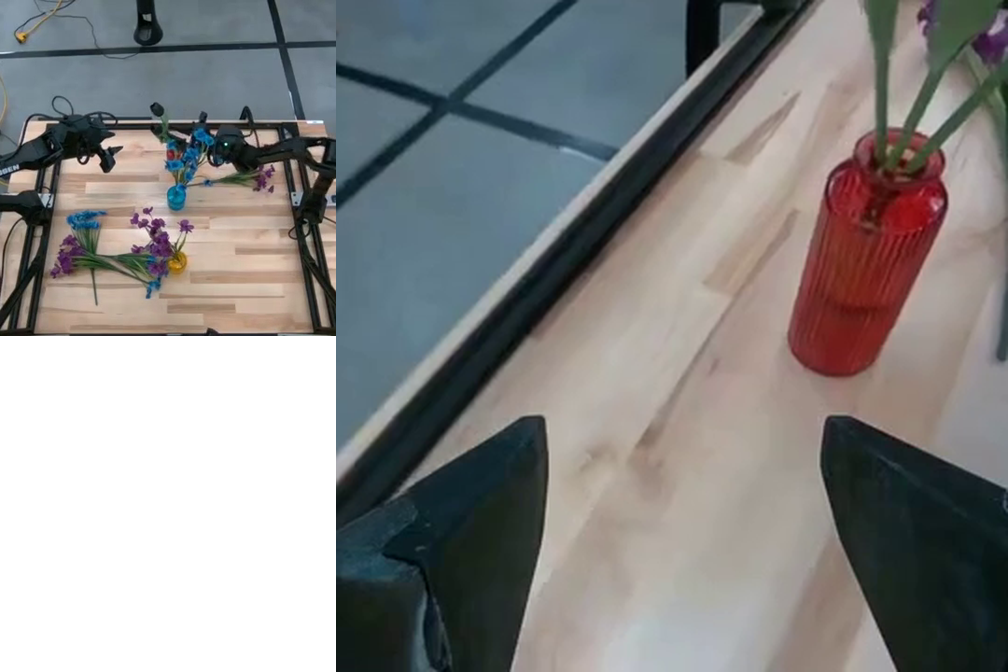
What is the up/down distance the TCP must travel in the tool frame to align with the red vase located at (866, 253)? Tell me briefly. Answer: Should be 0.1 cm up.
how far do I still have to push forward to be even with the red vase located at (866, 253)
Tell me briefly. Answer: About 16.9 cm.
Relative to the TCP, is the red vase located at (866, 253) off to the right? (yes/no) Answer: Yes
